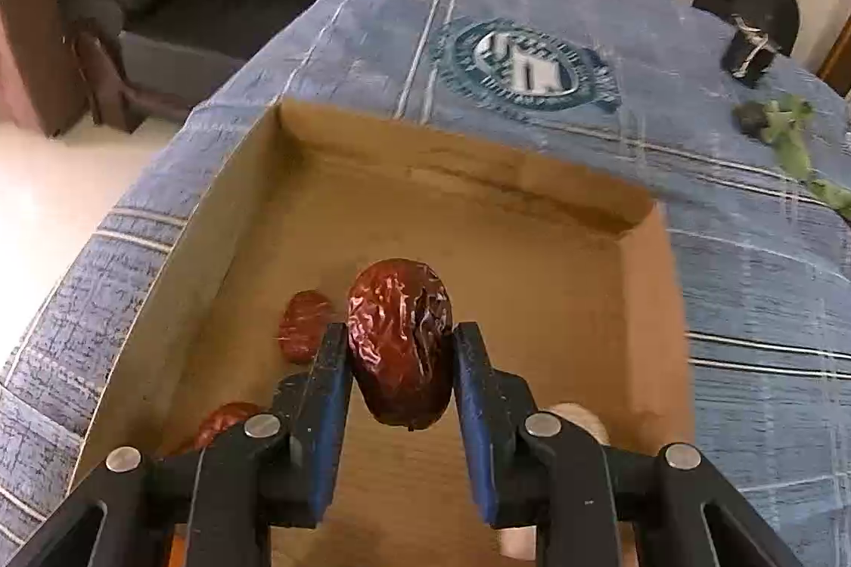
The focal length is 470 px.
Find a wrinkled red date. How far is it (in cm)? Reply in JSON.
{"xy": [402, 342], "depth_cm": 10.4}
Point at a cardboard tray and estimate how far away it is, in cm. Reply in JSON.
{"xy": [625, 211], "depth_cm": 22.4}
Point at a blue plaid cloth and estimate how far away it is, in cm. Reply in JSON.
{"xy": [784, 311], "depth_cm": 22.4}
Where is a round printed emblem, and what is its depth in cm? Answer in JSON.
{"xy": [526, 67], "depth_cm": 33.7}
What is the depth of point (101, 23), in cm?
96.5
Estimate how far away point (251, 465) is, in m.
0.068
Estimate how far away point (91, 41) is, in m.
1.018
